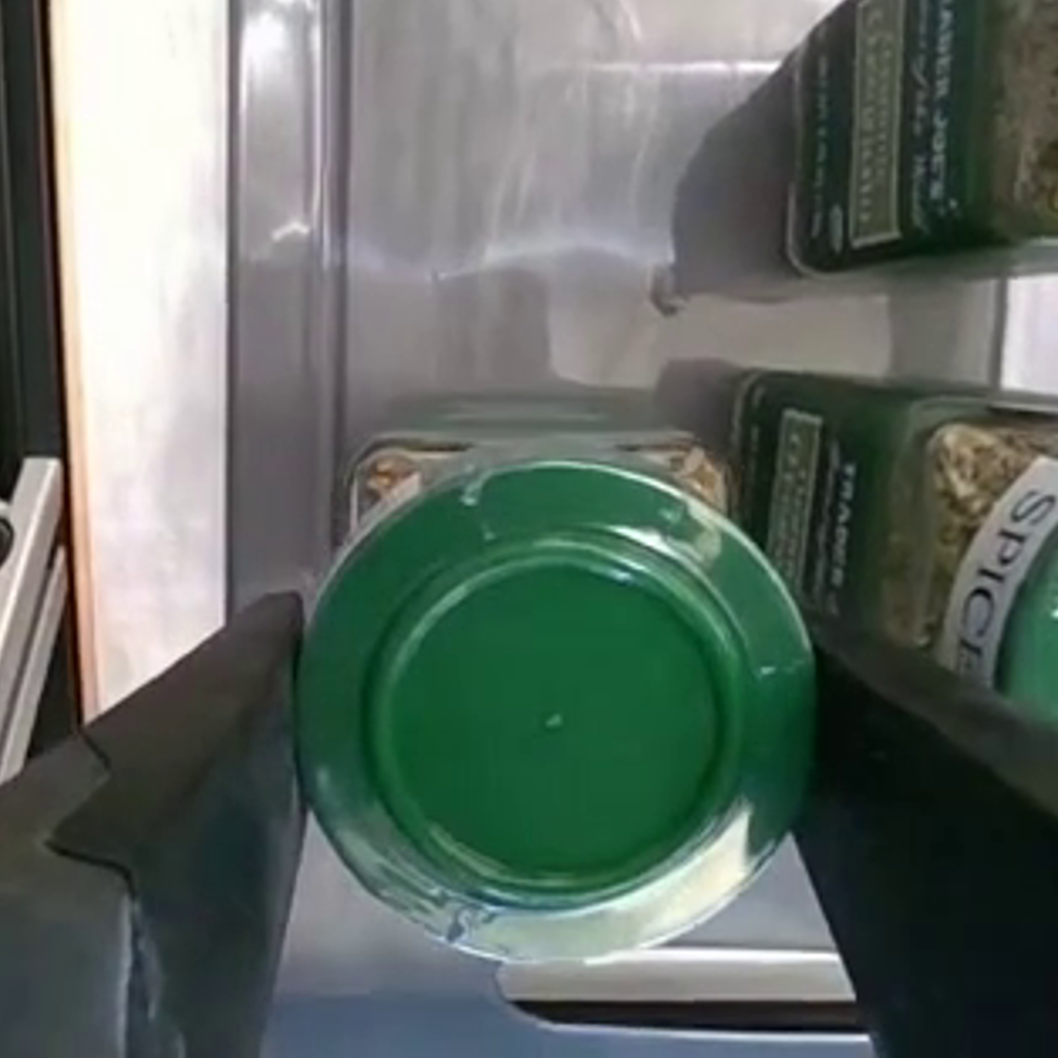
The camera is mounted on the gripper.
Edge to edge, how wide is the green cap?
Just about 4.3 centimetres.
Between the green round-capped spice jar seen at (554, 726) and the green cap seen at (355, 726), what's the distance?
roughly 1.6 centimetres
depth from camera for the green round-capped spice jar
Somewhere near 8.8 centimetres.
